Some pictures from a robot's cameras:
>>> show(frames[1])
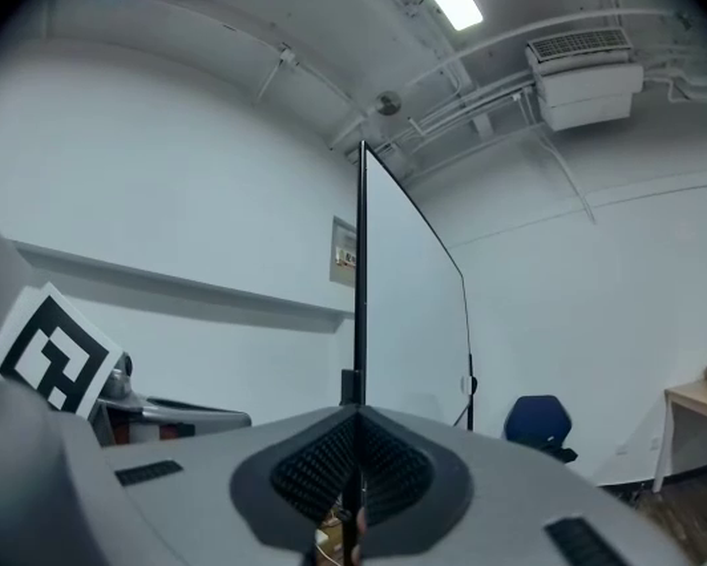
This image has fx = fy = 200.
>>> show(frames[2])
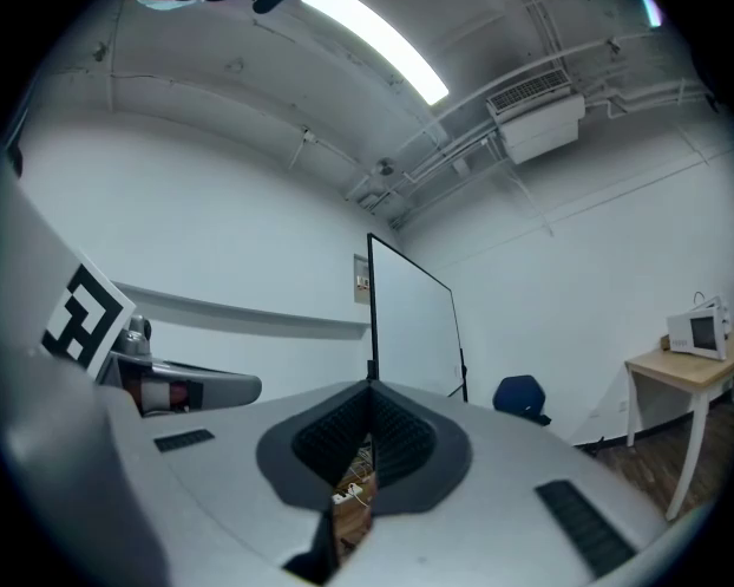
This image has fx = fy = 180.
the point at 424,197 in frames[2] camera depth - 94.6in
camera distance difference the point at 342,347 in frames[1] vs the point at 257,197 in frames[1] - 13.2in
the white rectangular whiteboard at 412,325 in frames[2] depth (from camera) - 34.9in
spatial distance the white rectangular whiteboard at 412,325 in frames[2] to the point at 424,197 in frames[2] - 90.0in
